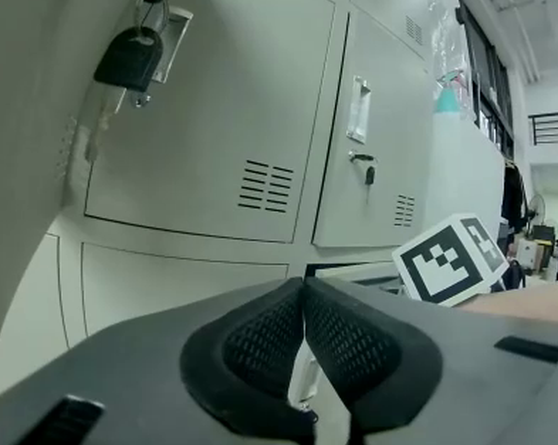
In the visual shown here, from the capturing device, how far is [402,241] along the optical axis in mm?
412

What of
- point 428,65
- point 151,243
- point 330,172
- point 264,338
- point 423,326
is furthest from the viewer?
point 428,65

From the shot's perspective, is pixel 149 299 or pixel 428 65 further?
pixel 428 65

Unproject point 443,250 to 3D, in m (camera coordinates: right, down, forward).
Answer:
(0.133, 0.029, 0.151)

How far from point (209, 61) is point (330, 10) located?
0.802ft

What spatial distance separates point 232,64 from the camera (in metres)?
0.226

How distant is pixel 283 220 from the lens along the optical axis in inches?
11.84

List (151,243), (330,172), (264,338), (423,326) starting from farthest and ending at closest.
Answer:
(330,172) > (151,243) > (264,338) > (423,326)

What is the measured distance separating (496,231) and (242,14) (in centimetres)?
104.3

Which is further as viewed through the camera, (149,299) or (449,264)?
(149,299)

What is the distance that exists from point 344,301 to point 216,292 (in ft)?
0.767

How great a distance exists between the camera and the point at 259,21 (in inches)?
8.69

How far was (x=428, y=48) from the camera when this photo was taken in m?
0.364

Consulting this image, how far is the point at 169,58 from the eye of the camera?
0.198 metres

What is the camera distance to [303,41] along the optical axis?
25.0 cm

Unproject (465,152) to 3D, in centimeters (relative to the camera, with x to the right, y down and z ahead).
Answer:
(44.4, -14.8, 38.7)

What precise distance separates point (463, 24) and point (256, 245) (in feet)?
9.792

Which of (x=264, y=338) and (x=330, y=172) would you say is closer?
(x=264, y=338)

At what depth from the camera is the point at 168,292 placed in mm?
263

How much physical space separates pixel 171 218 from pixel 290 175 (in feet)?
0.533

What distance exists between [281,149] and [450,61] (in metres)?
0.874

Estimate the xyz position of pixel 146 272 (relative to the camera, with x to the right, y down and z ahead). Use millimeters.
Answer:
(-159, 66, 248)

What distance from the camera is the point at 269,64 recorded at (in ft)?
0.796
